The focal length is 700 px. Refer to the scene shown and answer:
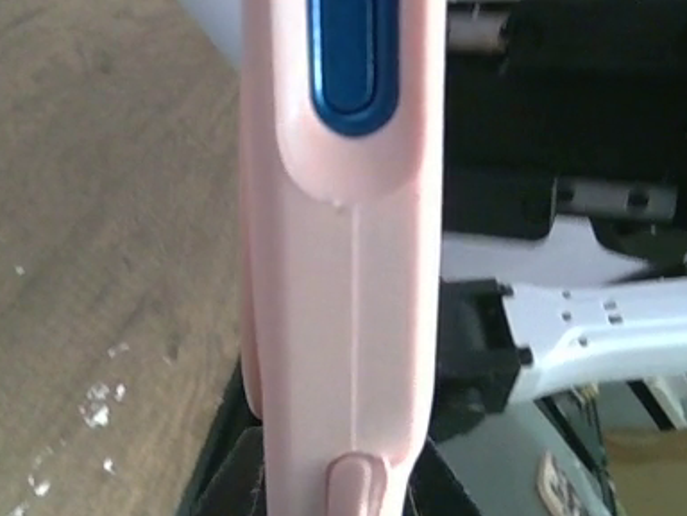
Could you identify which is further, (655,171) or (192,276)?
(192,276)

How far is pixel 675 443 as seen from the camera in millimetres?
3455

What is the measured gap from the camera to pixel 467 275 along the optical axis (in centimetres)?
80.8

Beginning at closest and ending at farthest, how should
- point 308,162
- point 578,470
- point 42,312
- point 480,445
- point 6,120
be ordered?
point 308,162, point 42,312, point 6,120, point 480,445, point 578,470

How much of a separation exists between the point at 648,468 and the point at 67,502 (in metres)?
3.573

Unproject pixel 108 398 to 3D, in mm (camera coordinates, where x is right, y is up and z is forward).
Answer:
(-124, -74, 371)

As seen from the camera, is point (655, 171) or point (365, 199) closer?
point (365, 199)

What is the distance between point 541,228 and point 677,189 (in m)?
0.037

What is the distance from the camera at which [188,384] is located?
42.5 cm

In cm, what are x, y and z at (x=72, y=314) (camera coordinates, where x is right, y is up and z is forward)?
(-14.6, -3.0, 37.6)

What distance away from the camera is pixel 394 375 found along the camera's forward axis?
58 millimetres

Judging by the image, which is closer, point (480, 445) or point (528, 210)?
point (528, 210)

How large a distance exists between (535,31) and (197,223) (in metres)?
0.358

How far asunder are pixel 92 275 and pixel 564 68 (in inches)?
11.89

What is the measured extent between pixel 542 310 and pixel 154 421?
0.240 meters

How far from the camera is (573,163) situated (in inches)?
7.68

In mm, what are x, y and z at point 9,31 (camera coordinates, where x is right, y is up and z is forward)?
(-211, 143, 428)

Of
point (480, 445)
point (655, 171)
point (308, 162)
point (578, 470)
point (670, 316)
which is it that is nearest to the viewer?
point (308, 162)

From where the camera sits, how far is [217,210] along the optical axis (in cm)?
52.5

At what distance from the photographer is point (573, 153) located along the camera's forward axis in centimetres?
19.4

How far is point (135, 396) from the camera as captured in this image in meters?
0.387

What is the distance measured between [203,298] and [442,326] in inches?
6.27

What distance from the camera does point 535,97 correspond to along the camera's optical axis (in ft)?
0.627
